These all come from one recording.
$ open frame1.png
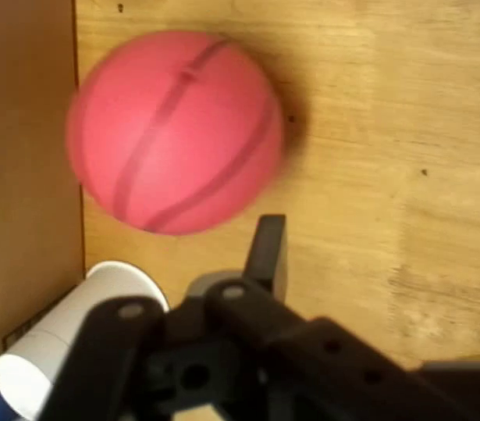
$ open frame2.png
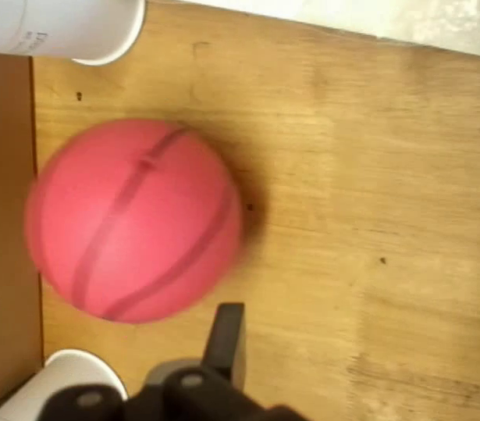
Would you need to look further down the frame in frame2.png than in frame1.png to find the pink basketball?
yes
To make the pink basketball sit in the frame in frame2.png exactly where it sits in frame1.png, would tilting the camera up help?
no
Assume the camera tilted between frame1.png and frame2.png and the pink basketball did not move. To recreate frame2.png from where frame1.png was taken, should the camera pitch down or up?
up
